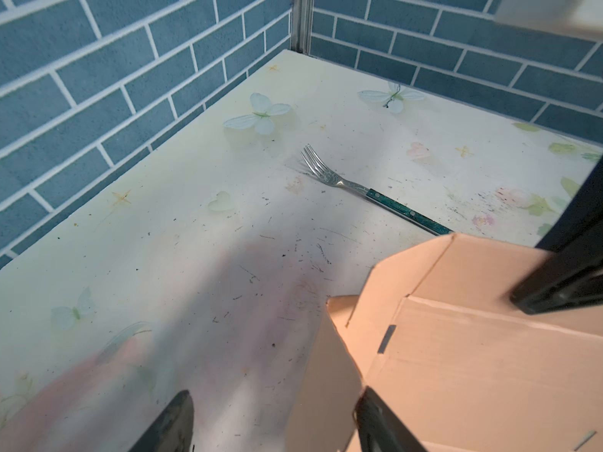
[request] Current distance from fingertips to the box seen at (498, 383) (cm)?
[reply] 14.2 cm
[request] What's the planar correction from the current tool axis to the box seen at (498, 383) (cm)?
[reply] right 13.1 cm / down 4.2 cm
